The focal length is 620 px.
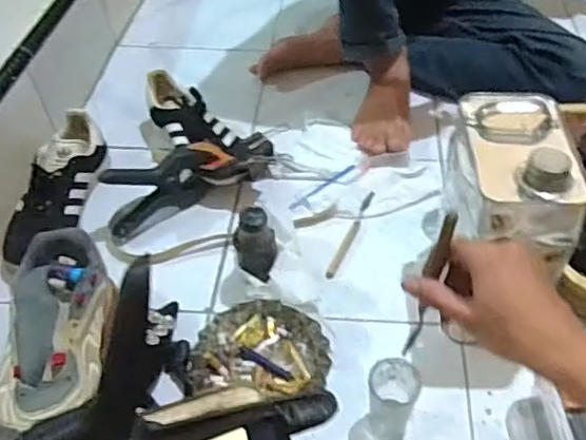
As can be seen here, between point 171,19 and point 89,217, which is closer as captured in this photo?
point 89,217

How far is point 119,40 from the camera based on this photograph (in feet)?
3.898

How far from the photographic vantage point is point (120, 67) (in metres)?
1.130

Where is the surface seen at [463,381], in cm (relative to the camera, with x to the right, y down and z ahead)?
(18.9, 17.7, 68.1)

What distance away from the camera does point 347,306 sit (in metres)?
0.757

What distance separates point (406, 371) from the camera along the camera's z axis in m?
0.632

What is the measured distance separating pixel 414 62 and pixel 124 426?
0.835 meters

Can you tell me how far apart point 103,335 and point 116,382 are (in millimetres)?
357

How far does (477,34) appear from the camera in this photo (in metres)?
0.989

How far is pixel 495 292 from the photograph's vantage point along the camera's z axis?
43.3 centimetres

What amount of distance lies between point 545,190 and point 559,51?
1.497 ft

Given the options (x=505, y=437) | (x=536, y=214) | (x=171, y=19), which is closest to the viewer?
(x=536, y=214)

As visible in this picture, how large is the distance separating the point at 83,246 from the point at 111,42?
56.1 cm

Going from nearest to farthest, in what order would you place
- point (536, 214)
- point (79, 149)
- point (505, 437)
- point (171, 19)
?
point (536, 214), point (505, 437), point (79, 149), point (171, 19)

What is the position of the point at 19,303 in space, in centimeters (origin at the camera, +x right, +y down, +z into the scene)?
(-25.9, 7.8, 61.1)

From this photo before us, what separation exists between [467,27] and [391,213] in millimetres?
390

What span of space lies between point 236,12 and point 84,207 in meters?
0.612

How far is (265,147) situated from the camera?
92.4 centimetres

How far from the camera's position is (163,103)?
933 mm

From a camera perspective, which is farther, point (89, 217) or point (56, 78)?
point (56, 78)

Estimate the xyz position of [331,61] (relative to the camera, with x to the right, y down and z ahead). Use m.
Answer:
(0.069, -0.280, 1.077)

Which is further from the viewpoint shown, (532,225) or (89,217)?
(89,217)

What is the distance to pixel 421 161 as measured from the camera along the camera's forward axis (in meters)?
0.915
